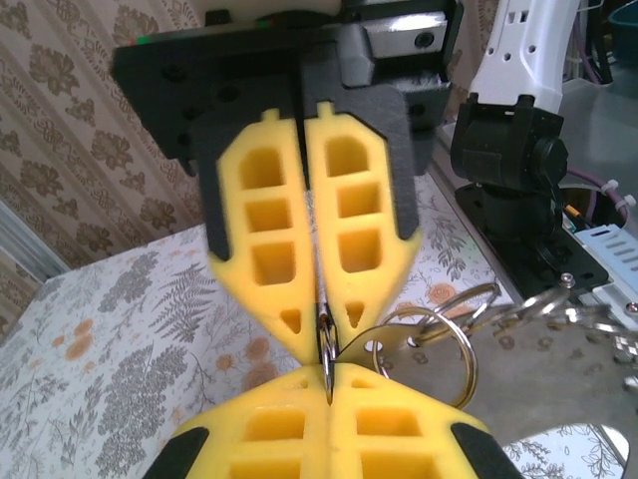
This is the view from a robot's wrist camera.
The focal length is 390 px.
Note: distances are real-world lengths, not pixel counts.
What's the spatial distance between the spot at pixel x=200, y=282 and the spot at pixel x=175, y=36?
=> About 474 millimeters.
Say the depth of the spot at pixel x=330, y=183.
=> About 96 millimeters.
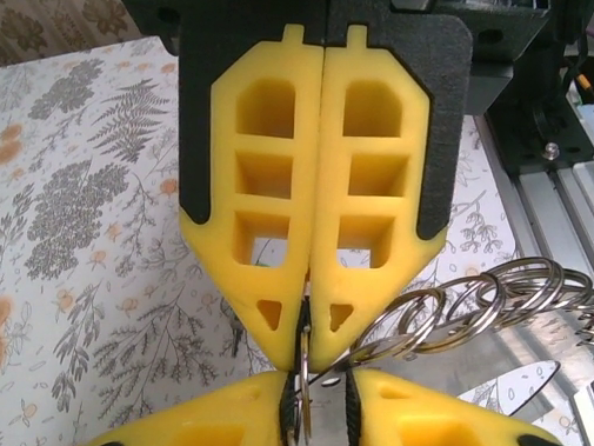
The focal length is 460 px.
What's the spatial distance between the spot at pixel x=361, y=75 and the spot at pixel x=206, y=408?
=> About 62 millimeters.
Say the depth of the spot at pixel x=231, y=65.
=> About 82 millimeters.
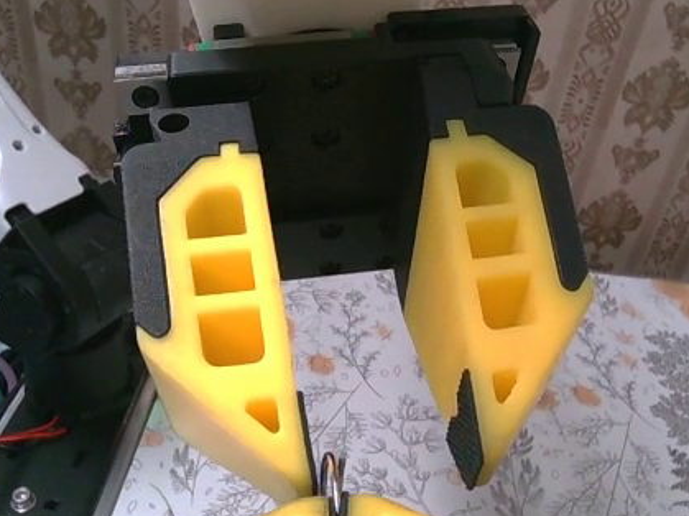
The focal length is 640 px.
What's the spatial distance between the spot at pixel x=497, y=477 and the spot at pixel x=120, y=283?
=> About 265 millimeters.
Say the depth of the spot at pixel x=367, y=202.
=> About 168 millimeters.
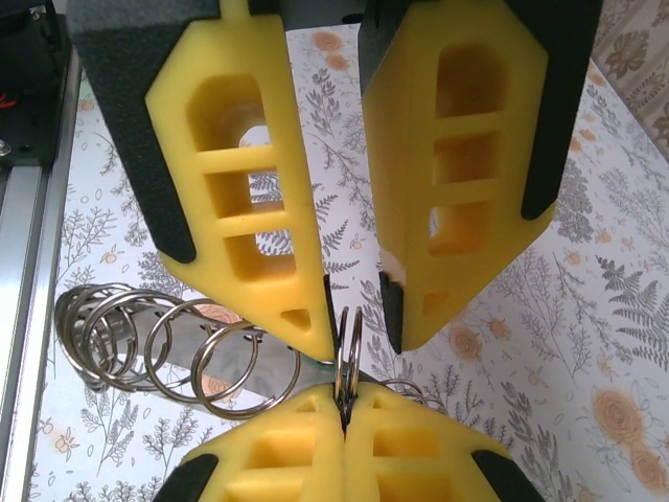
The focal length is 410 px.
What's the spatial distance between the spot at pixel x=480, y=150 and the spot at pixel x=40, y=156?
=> About 393 millimeters.
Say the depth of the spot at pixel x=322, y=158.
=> About 415 millimeters.
